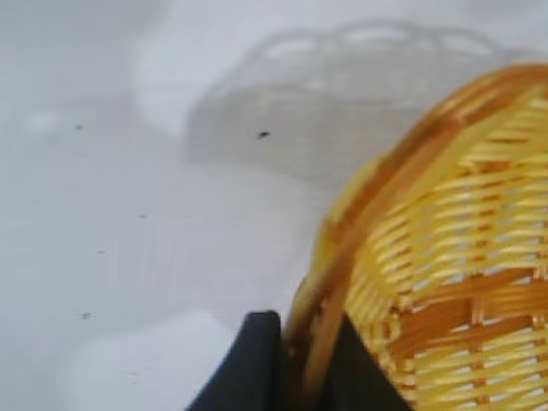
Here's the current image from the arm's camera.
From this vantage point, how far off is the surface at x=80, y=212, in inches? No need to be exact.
9in.

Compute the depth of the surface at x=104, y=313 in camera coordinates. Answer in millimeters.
Looks like 246mm.

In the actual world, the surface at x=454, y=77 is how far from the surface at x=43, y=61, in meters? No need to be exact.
I'd say 0.14m.

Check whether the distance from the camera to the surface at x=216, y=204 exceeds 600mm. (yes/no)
no

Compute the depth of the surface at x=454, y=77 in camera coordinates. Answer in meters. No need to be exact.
0.25m or so.

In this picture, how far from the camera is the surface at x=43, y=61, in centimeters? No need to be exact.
Estimated at 23cm.

